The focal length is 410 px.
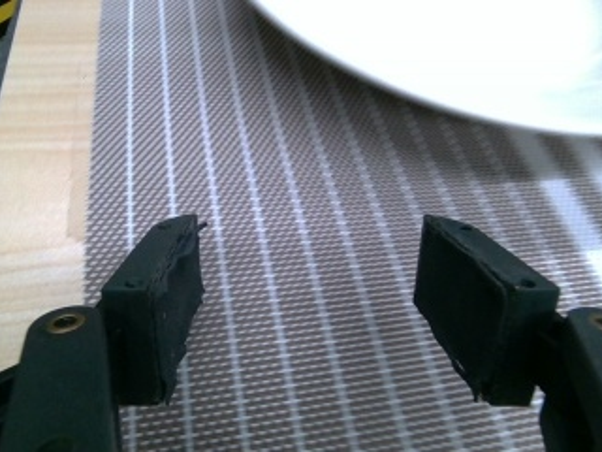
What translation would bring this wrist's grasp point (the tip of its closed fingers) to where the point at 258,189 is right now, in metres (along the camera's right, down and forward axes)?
(-0.017, -0.018, 0.019)

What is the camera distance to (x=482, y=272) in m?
0.076

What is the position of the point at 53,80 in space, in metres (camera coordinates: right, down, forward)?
(-0.092, -0.054, 0.145)

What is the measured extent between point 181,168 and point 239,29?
0.078 meters

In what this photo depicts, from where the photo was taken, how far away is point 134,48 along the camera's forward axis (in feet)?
0.520

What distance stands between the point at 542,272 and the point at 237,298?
0.095 m

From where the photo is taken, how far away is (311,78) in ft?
0.535

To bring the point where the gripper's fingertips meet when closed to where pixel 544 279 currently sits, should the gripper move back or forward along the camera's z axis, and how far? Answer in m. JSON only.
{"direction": "back", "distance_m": 0.041}

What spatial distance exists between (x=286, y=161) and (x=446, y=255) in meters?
0.069

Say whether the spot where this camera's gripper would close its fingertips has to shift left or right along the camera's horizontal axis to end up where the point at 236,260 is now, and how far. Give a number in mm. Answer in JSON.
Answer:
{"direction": "left", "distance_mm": 22}

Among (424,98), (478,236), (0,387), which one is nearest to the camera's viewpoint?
(0,387)

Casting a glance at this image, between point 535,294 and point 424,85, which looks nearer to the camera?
point 535,294

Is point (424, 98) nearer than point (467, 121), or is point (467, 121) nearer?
point (424, 98)

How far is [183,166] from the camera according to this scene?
132 mm

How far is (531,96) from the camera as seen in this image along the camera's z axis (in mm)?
148

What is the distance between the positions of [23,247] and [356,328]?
3.83 inches

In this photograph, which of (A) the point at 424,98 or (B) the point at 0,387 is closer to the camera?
(B) the point at 0,387

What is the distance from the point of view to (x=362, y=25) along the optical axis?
0.172 metres

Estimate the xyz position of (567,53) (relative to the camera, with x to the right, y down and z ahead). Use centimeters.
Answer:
(11.2, -7.3, 17.8)

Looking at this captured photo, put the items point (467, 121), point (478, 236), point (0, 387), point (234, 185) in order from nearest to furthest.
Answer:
point (0, 387), point (478, 236), point (234, 185), point (467, 121)

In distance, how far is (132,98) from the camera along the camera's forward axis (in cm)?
14.5

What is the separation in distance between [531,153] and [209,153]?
0.119m

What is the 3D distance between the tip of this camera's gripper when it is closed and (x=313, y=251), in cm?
1.1

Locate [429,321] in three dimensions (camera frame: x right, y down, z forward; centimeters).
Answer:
(3.2, 2.4, 10.3)

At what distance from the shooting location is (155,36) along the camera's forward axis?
0.164 m

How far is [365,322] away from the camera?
0.376ft

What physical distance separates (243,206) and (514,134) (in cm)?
11.0
